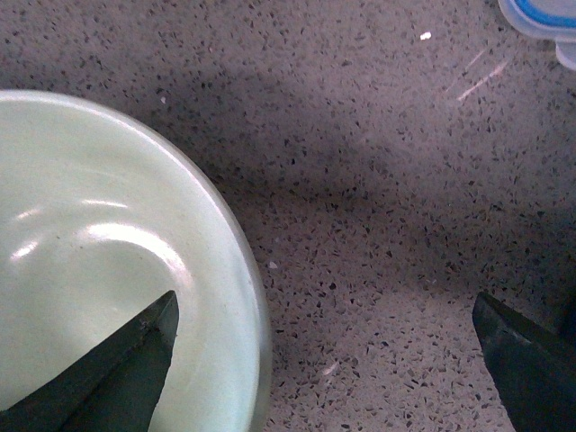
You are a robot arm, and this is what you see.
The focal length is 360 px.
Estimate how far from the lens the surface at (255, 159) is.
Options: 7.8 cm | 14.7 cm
14.7 cm
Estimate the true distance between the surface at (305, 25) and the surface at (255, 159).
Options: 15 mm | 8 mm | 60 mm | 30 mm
60 mm
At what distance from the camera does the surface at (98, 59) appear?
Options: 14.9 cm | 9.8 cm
14.9 cm
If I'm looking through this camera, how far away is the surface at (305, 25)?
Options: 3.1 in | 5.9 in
5.9 in
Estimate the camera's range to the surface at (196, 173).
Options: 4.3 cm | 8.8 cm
8.8 cm
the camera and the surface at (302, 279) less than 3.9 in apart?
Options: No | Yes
No
